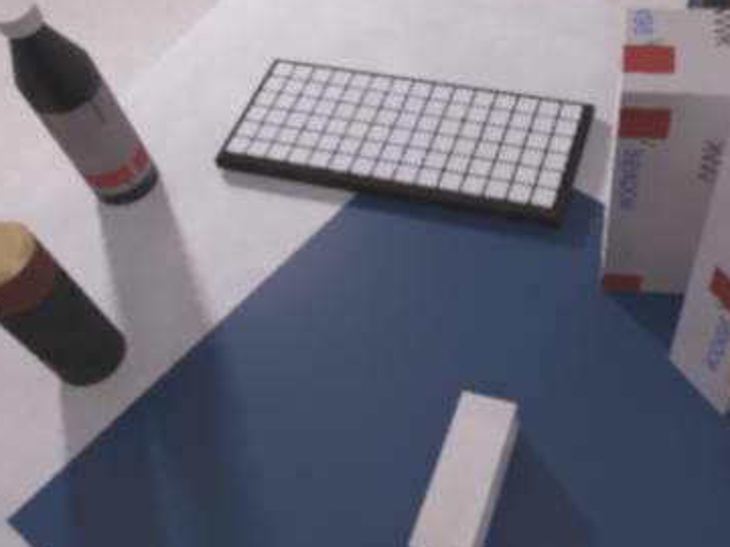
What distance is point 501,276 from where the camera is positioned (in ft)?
1.945

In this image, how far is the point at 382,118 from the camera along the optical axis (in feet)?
2.263

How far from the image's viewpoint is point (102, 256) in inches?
26.83

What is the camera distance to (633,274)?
21.50 inches

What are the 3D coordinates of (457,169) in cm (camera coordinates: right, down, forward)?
(7.7, -8.4, 64.1)

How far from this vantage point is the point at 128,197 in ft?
2.312

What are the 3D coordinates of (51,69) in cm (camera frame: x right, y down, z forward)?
(-21.6, -14.3, 60.7)

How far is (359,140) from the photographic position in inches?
26.74

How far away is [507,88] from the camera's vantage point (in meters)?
0.709

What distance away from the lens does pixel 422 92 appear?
2.296ft

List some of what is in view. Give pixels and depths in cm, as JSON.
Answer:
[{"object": "block", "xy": [465, 485], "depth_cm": 46.5}, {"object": "keyboard", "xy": [412, 140], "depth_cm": 66.8}]
